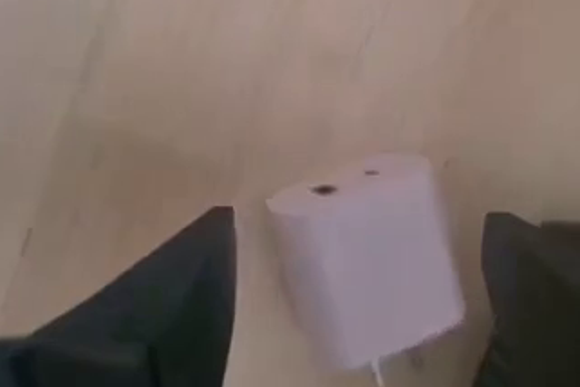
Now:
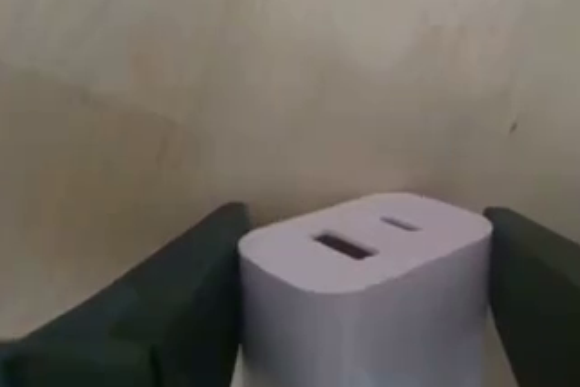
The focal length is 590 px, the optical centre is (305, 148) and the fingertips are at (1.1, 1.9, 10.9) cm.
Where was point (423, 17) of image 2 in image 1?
[381, 89]
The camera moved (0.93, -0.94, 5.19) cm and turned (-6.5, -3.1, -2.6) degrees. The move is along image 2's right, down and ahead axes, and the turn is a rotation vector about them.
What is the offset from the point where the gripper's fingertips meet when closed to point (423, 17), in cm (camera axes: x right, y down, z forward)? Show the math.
Same point in image 1: (381, 89)
Lens distortion: small
With the camera's turn undone = (381, 89) rotated by (6.5, 3.1, 2.6) degrees = (420, 24)
Shift in y = 24 - 17 = 7 px, too small to triangulate
Estimated depth: about 10.5 cm
Right of the camera = (x - centre x) * depth / focal length = (423 - 305) * 10.5 / 590 = 2.1 cm
Down from the camera = (y - centre y) * depth / focal length = (17 - 148) * 10.5 / 590 = -2.3 cm
Offset = (right, down, depth) - fingertips = (2.1, -2.3, 10.5) - (1.1, 1.9, 10.9) = (1.0, -4.2, -0.4) cm
Between the fingers? no
